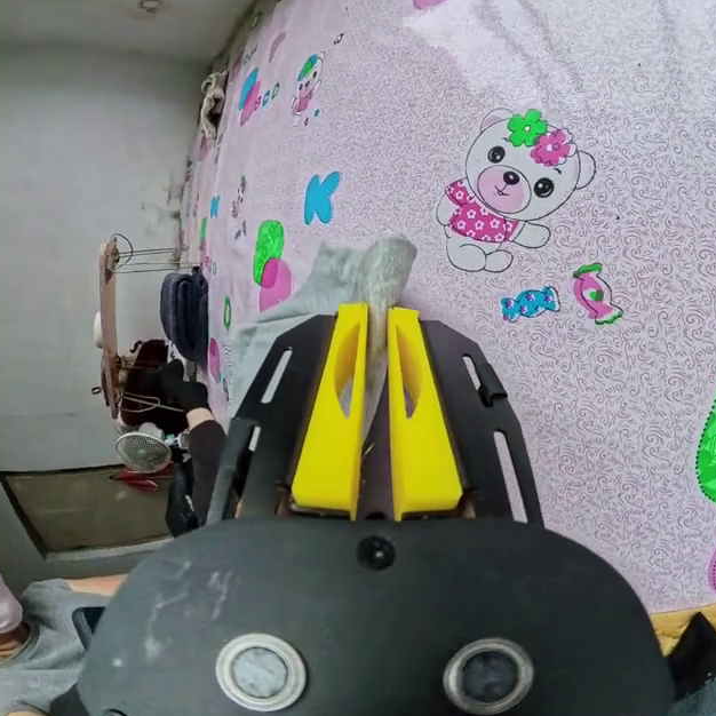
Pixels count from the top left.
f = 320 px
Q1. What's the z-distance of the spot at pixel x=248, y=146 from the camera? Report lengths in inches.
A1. 36.6 in.

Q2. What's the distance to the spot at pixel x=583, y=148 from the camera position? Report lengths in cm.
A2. 21.7 cm.

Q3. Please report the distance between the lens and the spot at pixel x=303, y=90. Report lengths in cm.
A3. 61.7 cm.

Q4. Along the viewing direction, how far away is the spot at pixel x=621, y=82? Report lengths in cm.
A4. 16.3 cm.

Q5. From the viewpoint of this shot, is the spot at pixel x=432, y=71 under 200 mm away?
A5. Nope.

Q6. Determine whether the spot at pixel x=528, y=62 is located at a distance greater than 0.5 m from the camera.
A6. Nope.

